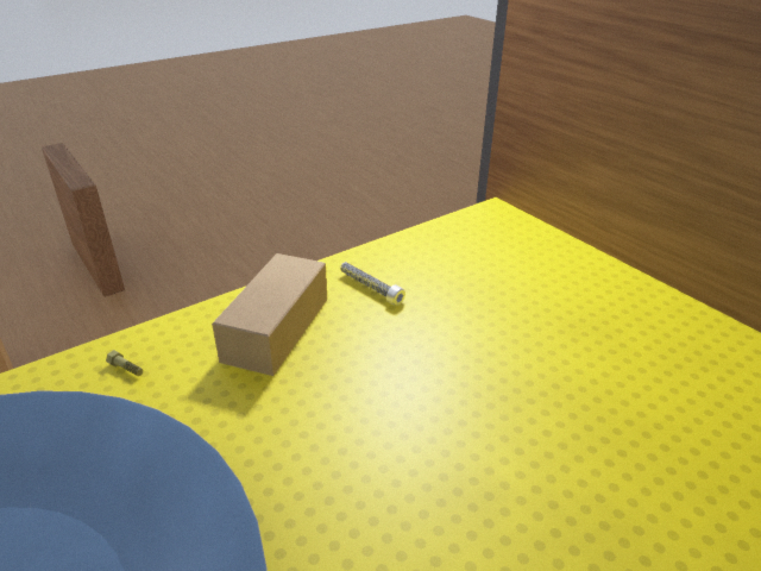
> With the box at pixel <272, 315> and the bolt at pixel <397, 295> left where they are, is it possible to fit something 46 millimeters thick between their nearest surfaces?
No.
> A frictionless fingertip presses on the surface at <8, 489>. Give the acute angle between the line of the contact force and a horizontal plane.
72 degrees.
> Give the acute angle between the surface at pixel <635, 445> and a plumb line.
90 degrees.
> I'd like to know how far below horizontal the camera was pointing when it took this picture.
34 degrees.
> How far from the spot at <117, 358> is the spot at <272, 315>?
92 millimeters.
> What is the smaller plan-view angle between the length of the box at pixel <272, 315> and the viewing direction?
18 degrees.
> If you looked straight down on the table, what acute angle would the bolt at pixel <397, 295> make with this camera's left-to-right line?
44 degrees.
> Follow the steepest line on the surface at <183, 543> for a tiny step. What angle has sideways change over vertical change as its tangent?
64 degrees.
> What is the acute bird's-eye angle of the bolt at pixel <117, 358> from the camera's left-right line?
32 degrees.
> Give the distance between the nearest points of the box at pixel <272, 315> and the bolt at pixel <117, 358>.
41 millimeters.
